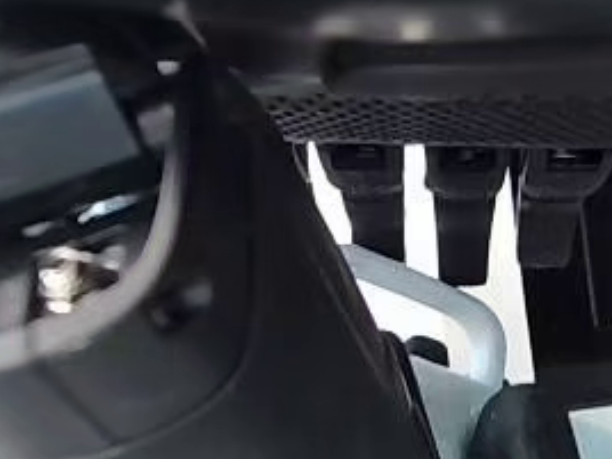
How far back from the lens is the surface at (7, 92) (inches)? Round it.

2 inches

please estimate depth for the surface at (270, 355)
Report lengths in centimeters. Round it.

6 centimeters

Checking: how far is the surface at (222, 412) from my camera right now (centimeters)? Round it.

6 centimeters

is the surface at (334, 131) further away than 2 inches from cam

Yes

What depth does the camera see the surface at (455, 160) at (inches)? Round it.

5 inches

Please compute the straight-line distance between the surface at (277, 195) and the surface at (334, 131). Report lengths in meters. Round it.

0.03 meters

